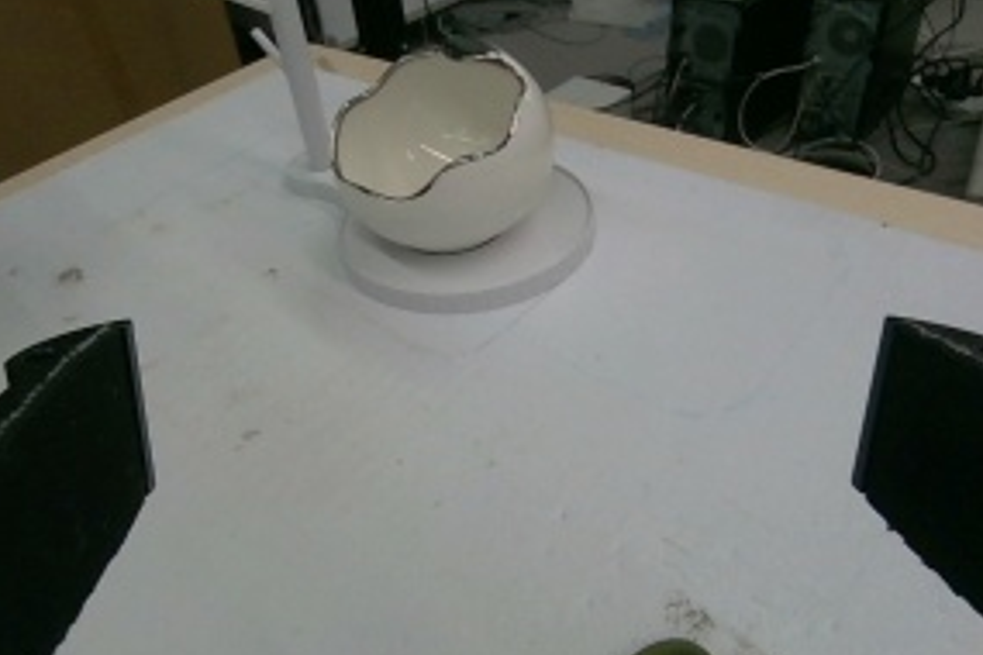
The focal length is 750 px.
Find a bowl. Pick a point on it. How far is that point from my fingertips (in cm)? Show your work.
Where the fingertips would meet: at (479, 360), depth ≈ 11.2 cm
Bowl: at (443, 136), depth ≈ 49.0 cm
Ahead = object depth - fingertip depth = 49.0 - 11.2 = 37.8 cm
Right of the fingertips ≈ 0.6 cm
Down from the fingertips ≈ -12.4 cm
Total distance = √(ahead² + right² + down²) = √(37.8² + 0.6² + (-12.4)²) = 39.8 cm
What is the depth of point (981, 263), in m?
0.406
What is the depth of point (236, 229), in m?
0.552
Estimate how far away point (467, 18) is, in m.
2.766
